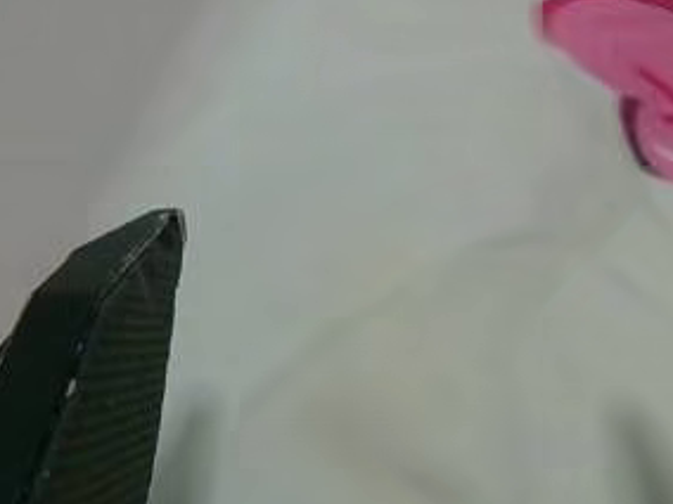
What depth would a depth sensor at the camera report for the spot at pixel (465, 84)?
That's 0.242 m.
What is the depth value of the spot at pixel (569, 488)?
Close to 0.175 m.
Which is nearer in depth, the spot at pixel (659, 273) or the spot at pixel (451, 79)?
It looks like the spot at pixel (659, 273) is nearer.
